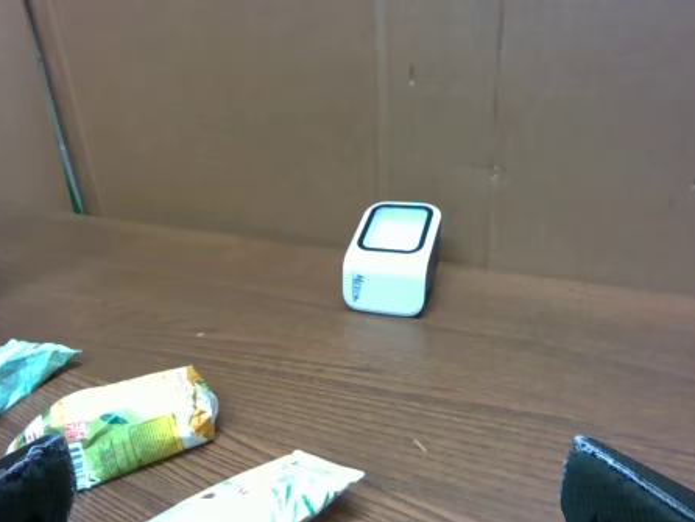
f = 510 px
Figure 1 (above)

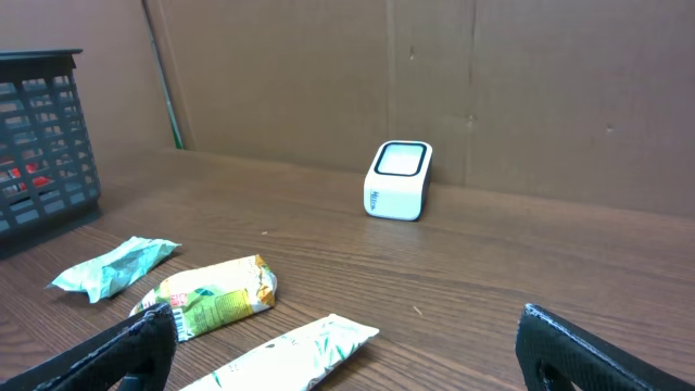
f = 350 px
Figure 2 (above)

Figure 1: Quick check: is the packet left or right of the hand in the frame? left
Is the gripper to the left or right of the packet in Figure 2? right
